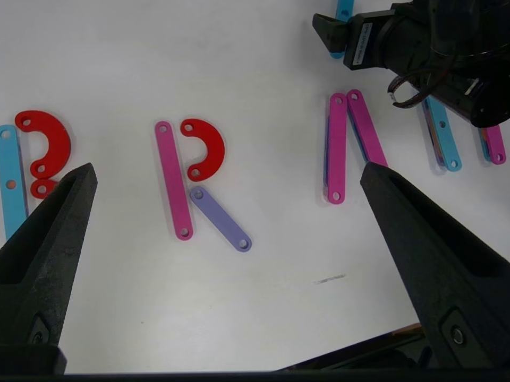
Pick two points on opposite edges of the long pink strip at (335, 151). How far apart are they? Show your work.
True size ≈ 13.2 cm
Endpoints: (334, 204), (337, 93)
Apparent size = √((337 − 334)² + (204 − 93)²) = 111 px
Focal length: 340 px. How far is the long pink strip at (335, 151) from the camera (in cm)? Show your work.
Distance = focal length × true size / apparent size = 340 × 13.2 / 111 = 40.4 cm
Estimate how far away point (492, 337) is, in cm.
6.8
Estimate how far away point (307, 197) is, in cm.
38.7
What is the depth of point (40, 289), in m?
0.080
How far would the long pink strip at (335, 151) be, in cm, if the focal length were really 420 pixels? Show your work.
Distance = focal length × true size / apparent size = 420 × 13.2 / 111 = 49.9 cm
